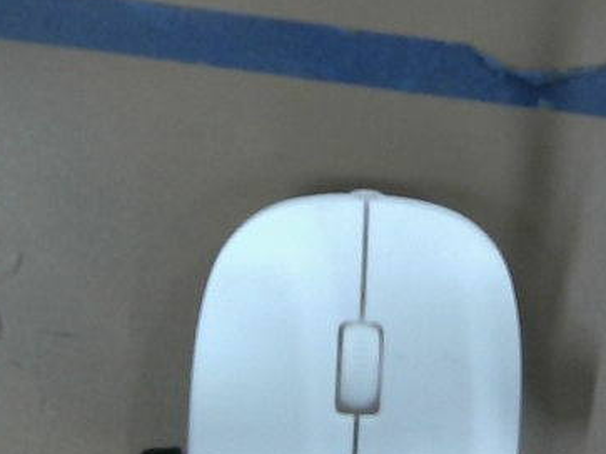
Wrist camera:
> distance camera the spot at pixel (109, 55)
13.2 centimetres.
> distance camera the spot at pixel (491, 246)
12.6 centimetres.
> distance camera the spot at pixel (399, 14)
12.7 centimetres.
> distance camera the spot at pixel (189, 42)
13.0 centimetres.
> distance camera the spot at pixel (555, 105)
13.1 centimetres.
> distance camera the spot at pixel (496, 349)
12.9 centimetres.
